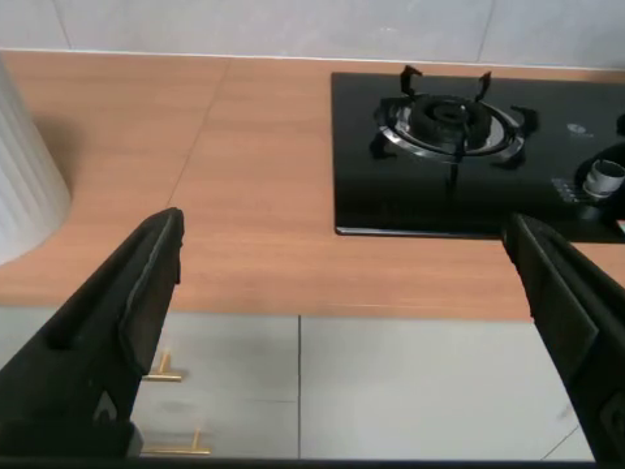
checking depth order, point x=383, y=291 or point x=124, y=69 nearer the camera? Return JSON. Answer: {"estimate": "point x=383, y=291"}
checking depth order, point x=181, y=150 or point x=168, y=352 nearer the camera? Return JSON. Answer: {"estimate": "point x=168, y=352"}
checking depth order, point x=555, y=199 or point x=241, y=125 nearer the camera? Return JSON. Answer: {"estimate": "point x=555, y=199"}
Estimate how far from the lens point x=203, y=121 is. In centimeters, please. Return JSON. Answer: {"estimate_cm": 61}
